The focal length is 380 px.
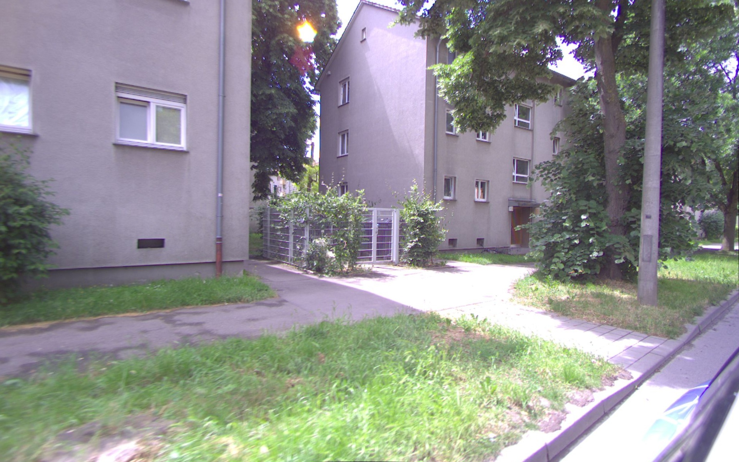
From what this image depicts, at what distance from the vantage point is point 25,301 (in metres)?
5.11

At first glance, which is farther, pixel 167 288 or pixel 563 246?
pixel 563 246

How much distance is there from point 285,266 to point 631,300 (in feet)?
26.7

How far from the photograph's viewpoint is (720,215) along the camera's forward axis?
138 feet

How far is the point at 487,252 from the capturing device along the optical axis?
53.8 ft

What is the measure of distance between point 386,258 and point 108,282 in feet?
28.5

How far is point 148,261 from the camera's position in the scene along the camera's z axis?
281 inches

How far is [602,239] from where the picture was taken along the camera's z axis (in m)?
8.03

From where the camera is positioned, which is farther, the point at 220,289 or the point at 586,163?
the point at 586,163

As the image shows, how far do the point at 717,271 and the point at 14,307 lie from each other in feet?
51.8

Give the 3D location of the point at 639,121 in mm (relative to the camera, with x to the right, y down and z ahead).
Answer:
(6646, -2444, 9238)

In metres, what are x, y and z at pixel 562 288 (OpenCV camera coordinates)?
(3.89, 1.16, 7.50)

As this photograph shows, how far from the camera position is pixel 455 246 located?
668 inches

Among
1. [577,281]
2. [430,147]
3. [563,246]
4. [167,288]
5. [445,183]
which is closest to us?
[167,288]

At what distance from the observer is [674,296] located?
6758 millimetres

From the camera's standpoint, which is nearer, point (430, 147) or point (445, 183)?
point (430, 147)

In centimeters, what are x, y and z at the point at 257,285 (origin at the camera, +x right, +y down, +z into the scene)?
(-192, 101, 684)

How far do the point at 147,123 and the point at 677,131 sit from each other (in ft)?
33.3

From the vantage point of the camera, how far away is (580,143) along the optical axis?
9.73 m

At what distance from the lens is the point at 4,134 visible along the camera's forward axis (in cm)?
597

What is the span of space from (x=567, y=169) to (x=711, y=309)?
13.0 ft

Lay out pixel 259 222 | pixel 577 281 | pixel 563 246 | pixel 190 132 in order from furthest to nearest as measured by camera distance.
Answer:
pixel 259 222 > pixel 563 246 > pixel 577 281 > pixel 190 132

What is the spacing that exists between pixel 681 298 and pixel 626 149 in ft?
10.7
